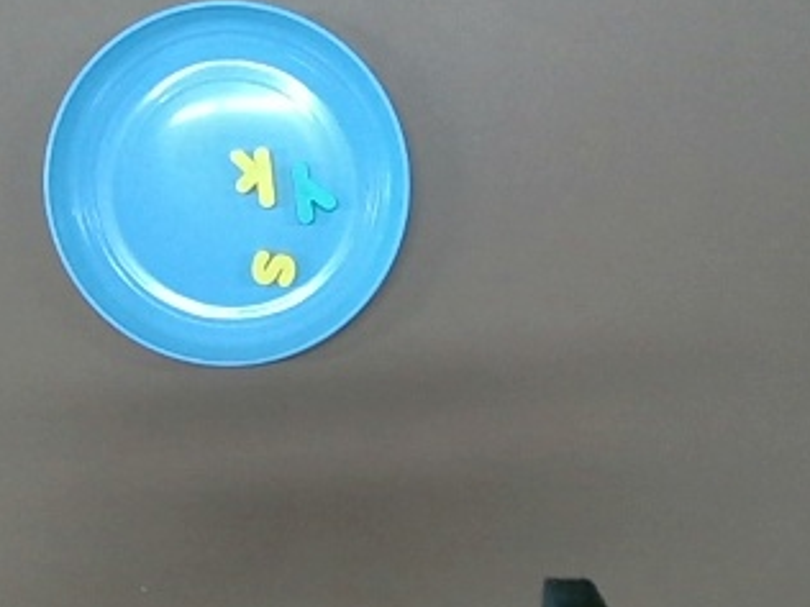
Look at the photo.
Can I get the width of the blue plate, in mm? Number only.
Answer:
199
